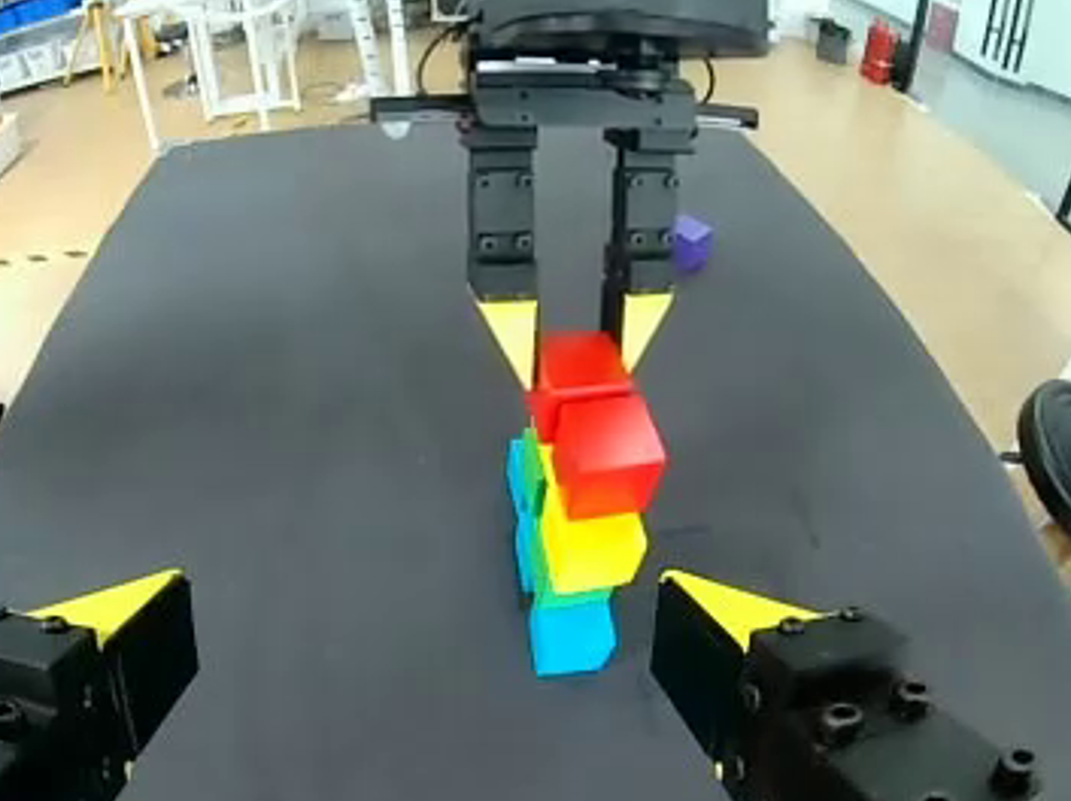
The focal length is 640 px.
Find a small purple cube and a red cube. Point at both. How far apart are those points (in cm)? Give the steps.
Small purple cube: pixel (693, 259), depth: about 46.8 cm
Red cube: pixel (605, 438), depth: about 20.4 cm
Offset across the image: about 17.2 cm
Depth offset = 46.8 - 20.4 = 26.4 cm
Straight-line distance = sqrt(offset across the image^2 + depth offset^2) = sqrt(17.2^2 + 26.4^2) = 31.5 cm
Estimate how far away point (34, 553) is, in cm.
29.4
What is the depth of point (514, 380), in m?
0.39
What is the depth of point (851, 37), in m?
3.73
